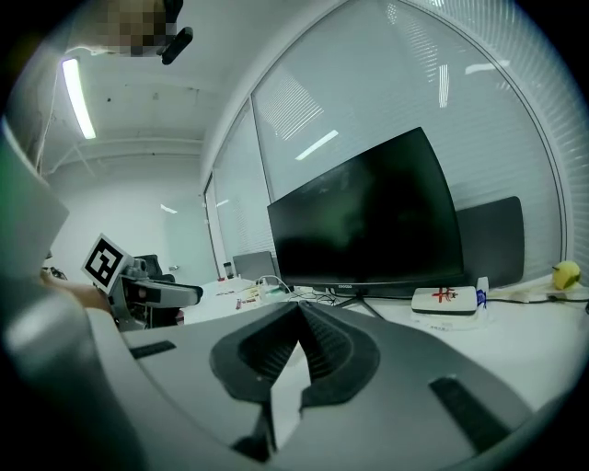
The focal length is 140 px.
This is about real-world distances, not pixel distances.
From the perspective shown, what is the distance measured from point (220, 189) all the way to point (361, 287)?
73.93 inches

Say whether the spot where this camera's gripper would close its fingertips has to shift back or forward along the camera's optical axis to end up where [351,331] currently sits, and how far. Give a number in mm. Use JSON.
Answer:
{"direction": "back", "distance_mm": 46}

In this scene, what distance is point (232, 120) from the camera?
1.149m

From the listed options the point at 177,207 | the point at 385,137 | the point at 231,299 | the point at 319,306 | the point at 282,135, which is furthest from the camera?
the point at 177,207

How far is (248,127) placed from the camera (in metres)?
1.014

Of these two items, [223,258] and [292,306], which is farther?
[223,258]

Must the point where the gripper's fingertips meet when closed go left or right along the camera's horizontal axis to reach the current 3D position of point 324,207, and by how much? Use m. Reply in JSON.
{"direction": "right", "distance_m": 0.091}

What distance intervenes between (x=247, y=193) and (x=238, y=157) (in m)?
0.424

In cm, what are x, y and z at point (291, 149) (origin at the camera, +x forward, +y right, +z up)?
(69.7, -3.2, 46.5)

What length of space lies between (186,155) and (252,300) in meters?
3.467

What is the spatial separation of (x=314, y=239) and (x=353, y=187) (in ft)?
0.673

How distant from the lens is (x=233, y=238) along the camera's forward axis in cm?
142.9

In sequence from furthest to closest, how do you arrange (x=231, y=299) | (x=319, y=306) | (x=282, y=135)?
1. (x=231, y=299)
2. (x=282, y=135)
3. (x=319, y=306)

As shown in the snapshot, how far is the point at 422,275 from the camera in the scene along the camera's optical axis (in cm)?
24.9

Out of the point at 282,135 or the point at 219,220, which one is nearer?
the point at 282,135

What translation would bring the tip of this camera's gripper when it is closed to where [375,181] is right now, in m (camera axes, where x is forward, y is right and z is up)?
(0.205, 0.203, 0.184)

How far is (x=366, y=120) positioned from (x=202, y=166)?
3092 millimetres

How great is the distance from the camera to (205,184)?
220.4 cm

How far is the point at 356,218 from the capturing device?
35.5 centimetres

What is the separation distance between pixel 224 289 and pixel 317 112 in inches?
55.19

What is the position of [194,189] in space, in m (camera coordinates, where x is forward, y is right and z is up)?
(2.431, -2.120, 0.928)

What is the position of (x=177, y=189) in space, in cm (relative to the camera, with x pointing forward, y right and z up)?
(223.7, -243.1, 90.9)

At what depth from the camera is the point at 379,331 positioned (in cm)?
5.4

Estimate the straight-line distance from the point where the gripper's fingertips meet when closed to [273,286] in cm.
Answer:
80.4

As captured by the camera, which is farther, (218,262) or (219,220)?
(218,262)

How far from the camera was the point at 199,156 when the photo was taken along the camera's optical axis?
2529mm

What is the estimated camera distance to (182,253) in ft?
7.072
